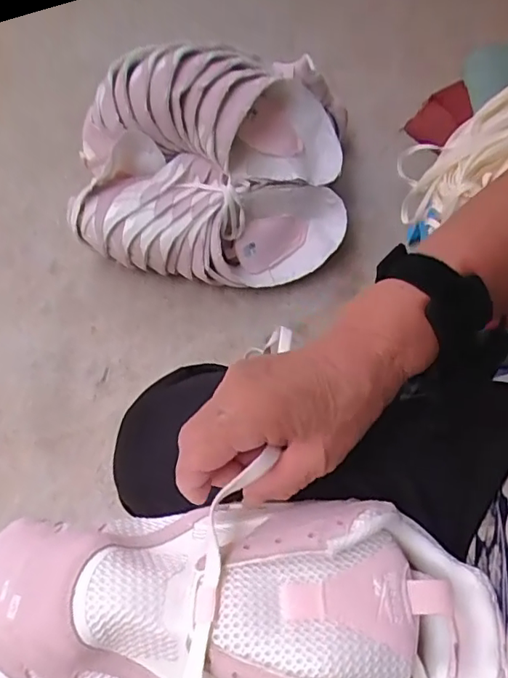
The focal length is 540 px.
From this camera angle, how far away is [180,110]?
78.5 centimetres

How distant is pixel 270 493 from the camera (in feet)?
0.920

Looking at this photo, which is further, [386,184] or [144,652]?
[386,184]

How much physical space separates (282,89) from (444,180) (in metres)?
0.344

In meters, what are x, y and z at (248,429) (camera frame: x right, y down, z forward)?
(-0.002, 0.042, 0.253)

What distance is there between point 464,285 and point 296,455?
123mm

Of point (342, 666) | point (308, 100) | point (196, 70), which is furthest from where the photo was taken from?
point (308, 100)

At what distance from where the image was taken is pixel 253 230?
0.856 metres

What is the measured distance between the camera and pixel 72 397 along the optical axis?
2.681ft

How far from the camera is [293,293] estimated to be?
0.894 m

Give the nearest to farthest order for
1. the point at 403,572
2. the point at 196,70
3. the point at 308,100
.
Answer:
the point at 403,572
the point at 196,70
the point at 308,100

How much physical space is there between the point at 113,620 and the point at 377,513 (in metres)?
0.135

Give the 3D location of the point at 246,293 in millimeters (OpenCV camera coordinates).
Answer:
(-13, -74, 879)

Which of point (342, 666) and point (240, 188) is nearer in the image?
point (342, 666)

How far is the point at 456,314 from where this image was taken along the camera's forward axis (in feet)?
0.940

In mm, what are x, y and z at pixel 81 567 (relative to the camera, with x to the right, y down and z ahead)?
(-81, 108, 255)

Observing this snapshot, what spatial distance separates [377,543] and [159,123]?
71.1 cm

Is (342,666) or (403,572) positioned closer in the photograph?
(342,666)

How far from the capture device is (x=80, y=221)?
0.826 m

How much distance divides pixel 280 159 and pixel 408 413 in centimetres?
59.8

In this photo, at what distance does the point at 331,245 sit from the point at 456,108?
0.865ft

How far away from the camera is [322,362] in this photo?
0.274 metres

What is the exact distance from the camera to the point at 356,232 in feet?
3.060
